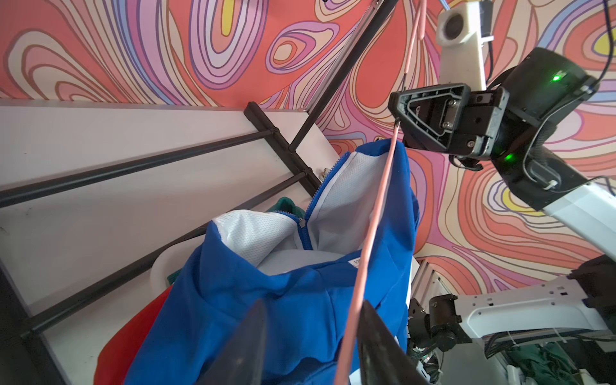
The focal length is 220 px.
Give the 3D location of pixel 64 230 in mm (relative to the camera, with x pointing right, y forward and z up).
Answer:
(-346, 303, -54)

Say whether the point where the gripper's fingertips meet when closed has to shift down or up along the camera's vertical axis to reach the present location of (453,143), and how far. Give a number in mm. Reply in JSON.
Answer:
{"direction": "up", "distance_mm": 96}

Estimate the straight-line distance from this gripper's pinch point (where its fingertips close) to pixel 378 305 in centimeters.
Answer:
7.6

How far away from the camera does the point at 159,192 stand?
0.40 meters

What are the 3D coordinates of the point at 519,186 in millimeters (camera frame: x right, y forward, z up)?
(255, 261, 4)

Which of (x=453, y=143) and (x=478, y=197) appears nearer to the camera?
(x=453, y=143)

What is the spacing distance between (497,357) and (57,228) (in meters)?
1.13

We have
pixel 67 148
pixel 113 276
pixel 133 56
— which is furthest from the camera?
pixel 133 56

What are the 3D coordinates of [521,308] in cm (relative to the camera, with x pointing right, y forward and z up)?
(37.5, 37.9, -19.6)

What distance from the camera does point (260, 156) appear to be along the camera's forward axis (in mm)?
605

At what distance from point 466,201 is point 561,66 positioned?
1.723 ft

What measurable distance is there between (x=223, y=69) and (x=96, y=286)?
0.52m

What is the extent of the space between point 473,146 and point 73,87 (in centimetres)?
66.6

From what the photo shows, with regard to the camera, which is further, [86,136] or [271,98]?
[271,98]

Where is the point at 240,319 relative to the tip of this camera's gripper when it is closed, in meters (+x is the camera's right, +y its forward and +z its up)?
(-0.043, 0.040, -0.026)

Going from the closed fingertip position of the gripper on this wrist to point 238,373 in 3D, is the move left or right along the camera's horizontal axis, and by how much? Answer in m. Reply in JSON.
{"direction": "left", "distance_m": 0.020}

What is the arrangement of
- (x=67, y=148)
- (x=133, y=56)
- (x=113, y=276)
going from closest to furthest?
(x=113, y=276) → (x=67, y=148) → (x=133, y=56)

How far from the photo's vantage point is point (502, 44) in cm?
54.8

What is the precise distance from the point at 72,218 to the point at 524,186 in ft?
1.99

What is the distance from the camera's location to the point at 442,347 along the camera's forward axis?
0.46m

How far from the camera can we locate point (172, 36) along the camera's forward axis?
455 mm

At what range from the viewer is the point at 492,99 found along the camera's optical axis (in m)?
0.21

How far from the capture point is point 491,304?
415 millimetres

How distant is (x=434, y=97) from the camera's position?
0.23 meters

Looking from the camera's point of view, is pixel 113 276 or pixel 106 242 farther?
pixel 106 242

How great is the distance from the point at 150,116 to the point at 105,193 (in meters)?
0.21

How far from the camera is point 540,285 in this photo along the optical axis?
1.259 feet
